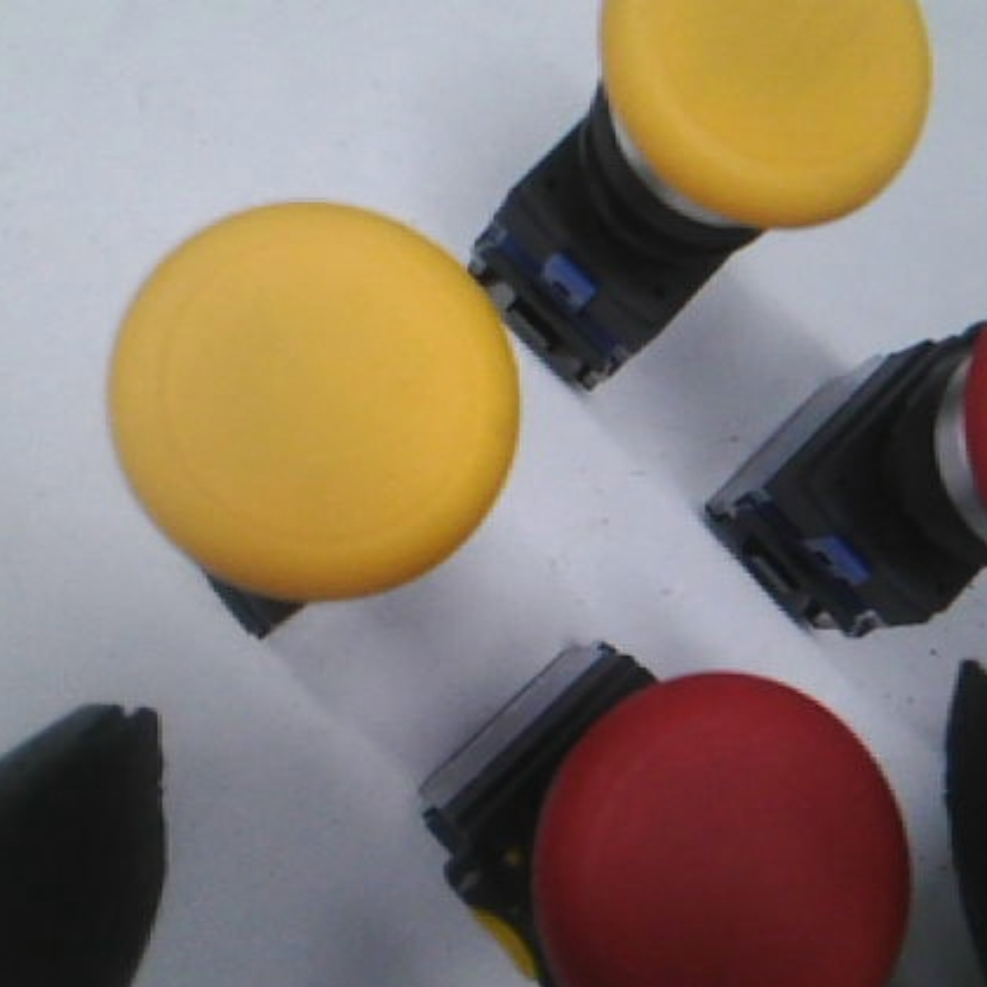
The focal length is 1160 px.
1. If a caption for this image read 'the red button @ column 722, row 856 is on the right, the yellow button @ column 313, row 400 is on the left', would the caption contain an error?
no
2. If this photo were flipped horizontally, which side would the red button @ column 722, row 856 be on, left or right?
left
